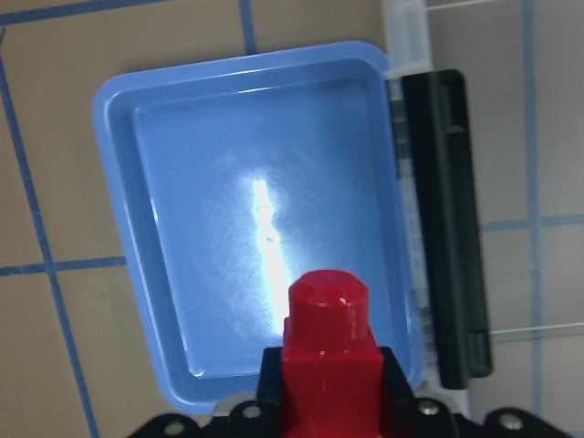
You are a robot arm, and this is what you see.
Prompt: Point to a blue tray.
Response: (183, 182)

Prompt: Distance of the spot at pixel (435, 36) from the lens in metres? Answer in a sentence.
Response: The distance between the lens and the spot at pixel (435, 36) is 0.346 meters.

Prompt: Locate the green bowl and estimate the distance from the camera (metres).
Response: I'd need a view that shows the green bowl, and this one doesn't.

